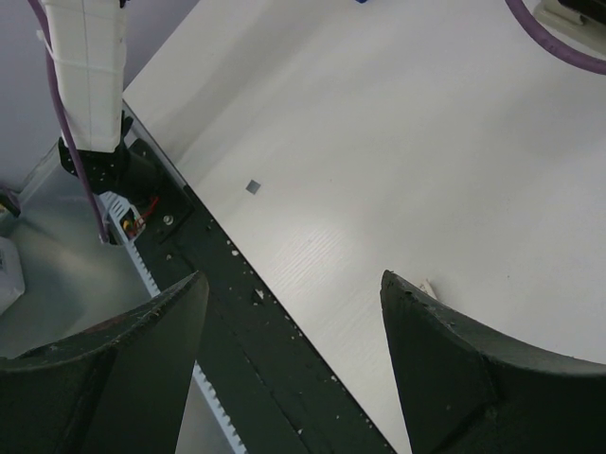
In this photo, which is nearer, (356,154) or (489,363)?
(489,363)

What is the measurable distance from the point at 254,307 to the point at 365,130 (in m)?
0.233

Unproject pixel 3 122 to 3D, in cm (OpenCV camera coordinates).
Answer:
(-53.8, -19.4, 65.9)

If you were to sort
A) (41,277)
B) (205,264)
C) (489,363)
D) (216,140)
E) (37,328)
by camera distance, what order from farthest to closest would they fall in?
(41,277)
(37,328)
(216,140)
(205,264)
(489,363)

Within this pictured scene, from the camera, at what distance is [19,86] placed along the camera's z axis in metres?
0.641

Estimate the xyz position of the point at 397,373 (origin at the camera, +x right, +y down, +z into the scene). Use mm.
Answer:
(32, 48, 124)

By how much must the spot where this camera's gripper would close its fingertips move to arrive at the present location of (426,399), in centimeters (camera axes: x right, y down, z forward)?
(3.6, 2.4, -5.3)

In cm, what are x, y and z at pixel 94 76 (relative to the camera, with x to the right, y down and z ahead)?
(-19.2, -14.2, 33.7)

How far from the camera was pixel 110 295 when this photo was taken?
51.8 centimetres

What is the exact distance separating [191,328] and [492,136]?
337 millimetres

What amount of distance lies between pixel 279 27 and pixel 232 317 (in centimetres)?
41.4

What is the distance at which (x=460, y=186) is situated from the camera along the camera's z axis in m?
0.349

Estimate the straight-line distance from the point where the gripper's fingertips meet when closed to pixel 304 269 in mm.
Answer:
249

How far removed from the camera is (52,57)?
0.320m

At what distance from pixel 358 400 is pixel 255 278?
16.9cm

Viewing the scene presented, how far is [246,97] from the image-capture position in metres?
0.522

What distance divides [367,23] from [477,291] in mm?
354

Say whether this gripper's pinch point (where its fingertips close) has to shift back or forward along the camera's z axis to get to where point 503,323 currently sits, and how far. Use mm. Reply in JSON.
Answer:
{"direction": "forward", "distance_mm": 151}

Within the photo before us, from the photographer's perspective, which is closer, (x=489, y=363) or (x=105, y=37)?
(x=489, y=363)

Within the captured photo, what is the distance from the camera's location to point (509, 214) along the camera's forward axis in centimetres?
32.2

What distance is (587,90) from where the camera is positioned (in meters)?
0.325

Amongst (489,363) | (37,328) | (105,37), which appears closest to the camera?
(489,363)

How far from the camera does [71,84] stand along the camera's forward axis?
0.341 m

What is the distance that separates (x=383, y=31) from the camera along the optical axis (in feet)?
1.471

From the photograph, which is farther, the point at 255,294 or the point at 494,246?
the point at 255,294

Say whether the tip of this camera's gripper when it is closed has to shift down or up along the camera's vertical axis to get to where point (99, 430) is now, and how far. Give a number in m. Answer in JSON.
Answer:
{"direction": "down", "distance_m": 0.017}

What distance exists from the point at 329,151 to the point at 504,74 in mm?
193
